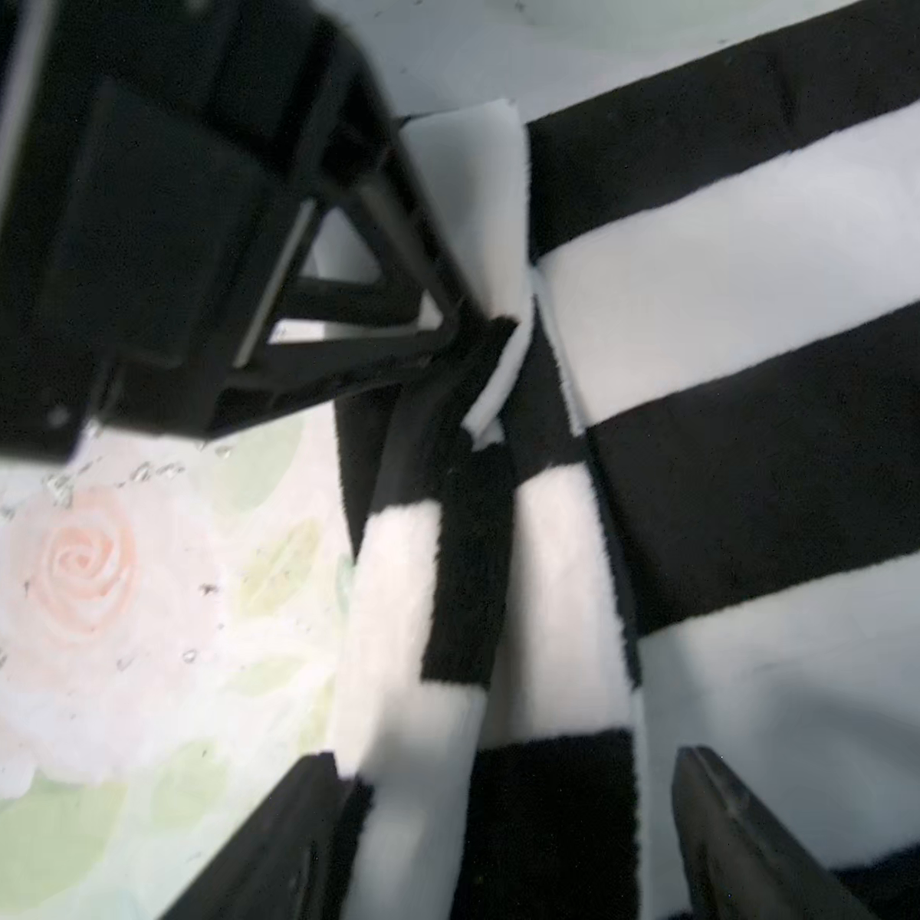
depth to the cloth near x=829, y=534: 14.1cm.
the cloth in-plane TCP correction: Right by 9.2cm, then up by 1.1cm.
